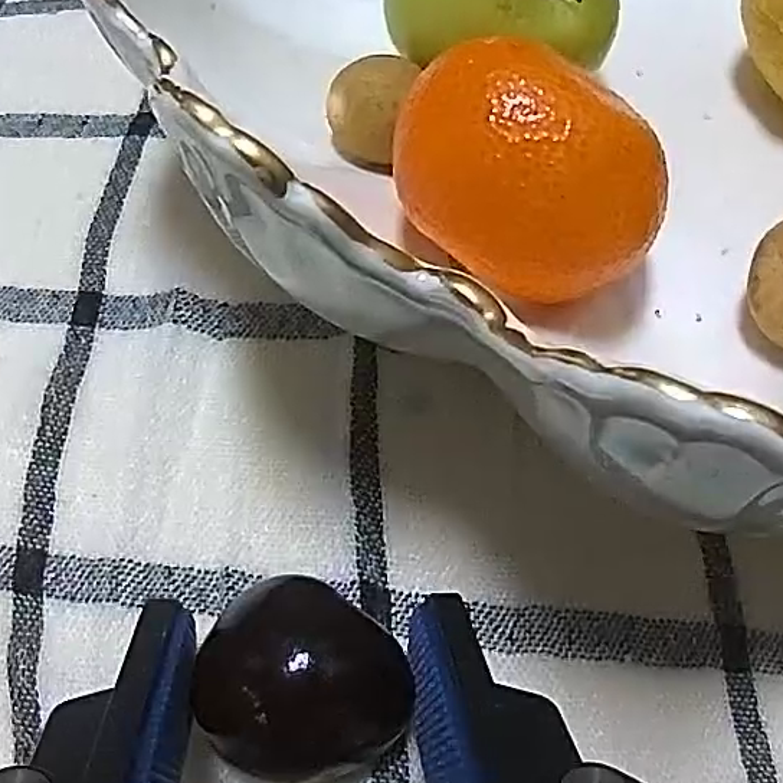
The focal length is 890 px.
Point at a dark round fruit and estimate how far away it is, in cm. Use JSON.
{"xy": [298, 690], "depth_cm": 11.0}
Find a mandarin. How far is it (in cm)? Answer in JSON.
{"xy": [521, 163], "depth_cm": 12.9}
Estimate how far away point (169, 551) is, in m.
0.144
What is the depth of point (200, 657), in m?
0.118
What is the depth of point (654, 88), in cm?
19.2
